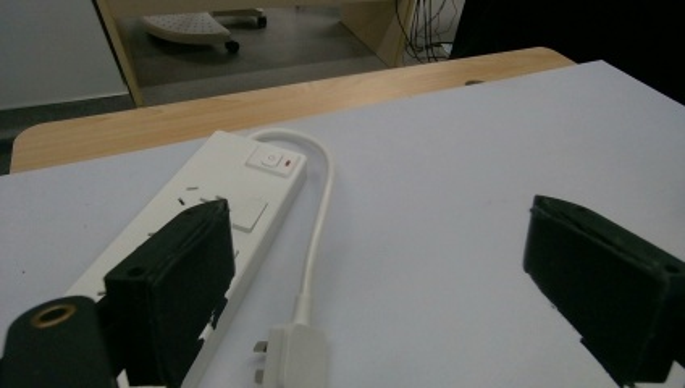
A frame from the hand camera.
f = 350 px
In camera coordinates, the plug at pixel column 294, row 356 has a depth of 18 cm.
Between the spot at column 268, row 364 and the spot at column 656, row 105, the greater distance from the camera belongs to the spot at column 656, row 105.
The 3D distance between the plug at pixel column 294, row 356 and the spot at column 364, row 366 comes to 6 cm.
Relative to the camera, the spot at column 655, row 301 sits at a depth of 6 cm.
